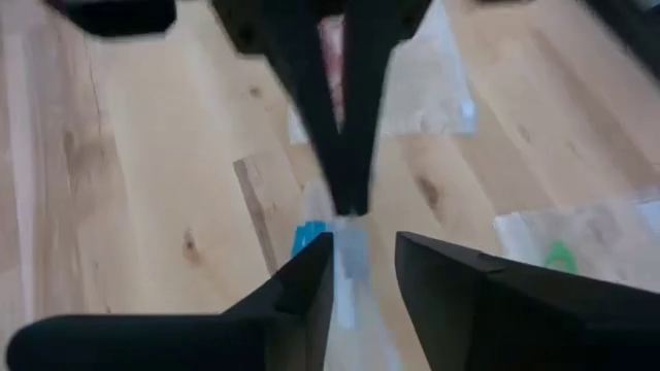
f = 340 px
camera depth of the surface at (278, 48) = 0.091 m
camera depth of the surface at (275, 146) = 0.278 m
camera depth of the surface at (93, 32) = 0.126 m
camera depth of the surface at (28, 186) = 0.276 m
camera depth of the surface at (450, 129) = 0.278 m
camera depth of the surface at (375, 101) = 0.094 m
